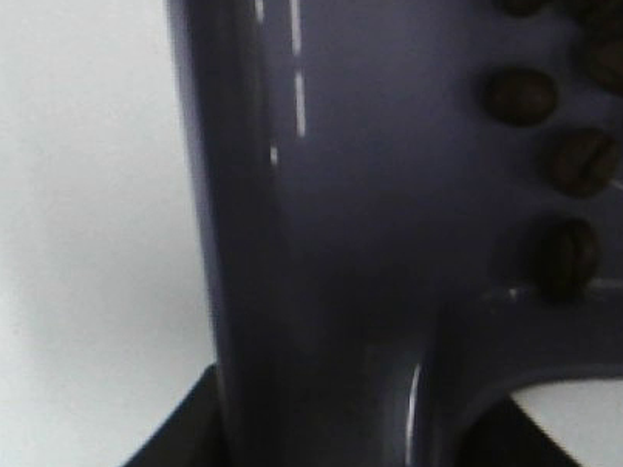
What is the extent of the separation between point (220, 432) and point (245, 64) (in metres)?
0.055

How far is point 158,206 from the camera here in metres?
0.142

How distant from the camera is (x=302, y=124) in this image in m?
0.118

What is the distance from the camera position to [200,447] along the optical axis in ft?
0.300

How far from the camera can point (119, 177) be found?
14.2 cm

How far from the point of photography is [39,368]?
161mm

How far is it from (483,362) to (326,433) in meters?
0.033

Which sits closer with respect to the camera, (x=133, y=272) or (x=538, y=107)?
(x=538, y=107)

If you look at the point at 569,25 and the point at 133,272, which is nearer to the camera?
the point at 569,25

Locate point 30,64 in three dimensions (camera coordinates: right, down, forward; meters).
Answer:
(-0.050, -0.030, 0.138)

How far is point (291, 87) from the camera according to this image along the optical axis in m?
0.117

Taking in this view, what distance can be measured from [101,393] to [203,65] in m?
0.076

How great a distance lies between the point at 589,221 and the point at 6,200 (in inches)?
4.17

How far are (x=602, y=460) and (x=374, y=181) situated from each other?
0.069m

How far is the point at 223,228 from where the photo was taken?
12.6 cm

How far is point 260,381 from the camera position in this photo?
0.131 m

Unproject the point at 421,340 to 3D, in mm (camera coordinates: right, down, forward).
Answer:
(18, 18, 124)

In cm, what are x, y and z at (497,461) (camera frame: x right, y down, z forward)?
(2.2, 2.6, 8.9)

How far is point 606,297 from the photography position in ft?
0.381

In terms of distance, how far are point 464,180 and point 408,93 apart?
0.051 feet
